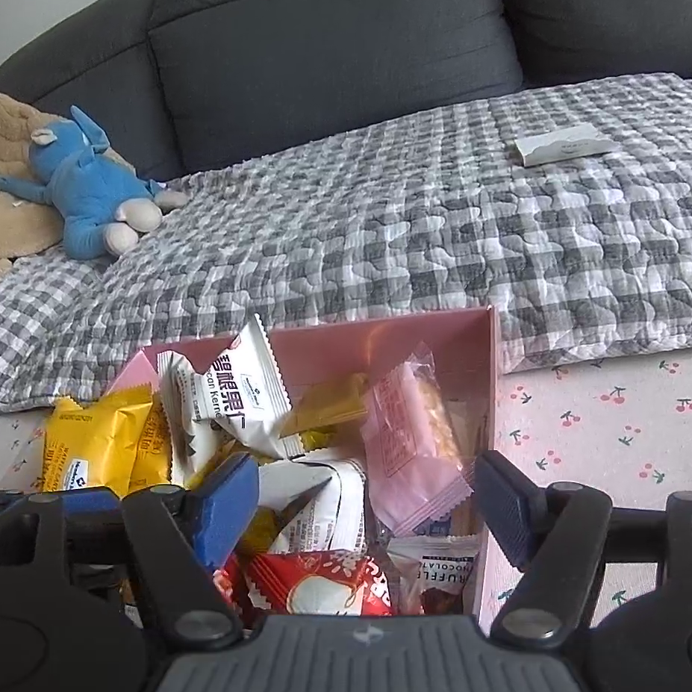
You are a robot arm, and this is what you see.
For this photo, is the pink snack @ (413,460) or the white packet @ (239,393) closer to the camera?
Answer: pink snack
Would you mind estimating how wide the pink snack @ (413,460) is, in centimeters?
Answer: 3.9
